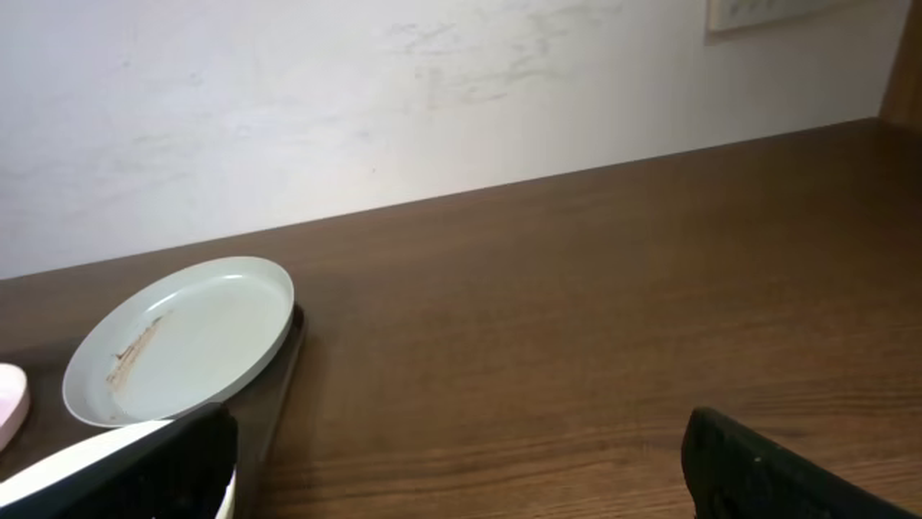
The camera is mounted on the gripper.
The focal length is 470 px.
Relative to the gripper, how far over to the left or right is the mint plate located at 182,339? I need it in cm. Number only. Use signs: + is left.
25.1
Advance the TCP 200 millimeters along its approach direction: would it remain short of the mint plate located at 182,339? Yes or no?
yes
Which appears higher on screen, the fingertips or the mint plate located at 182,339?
the mint plate located at 182,339
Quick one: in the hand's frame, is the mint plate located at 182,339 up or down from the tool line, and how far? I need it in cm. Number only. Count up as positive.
-17.2
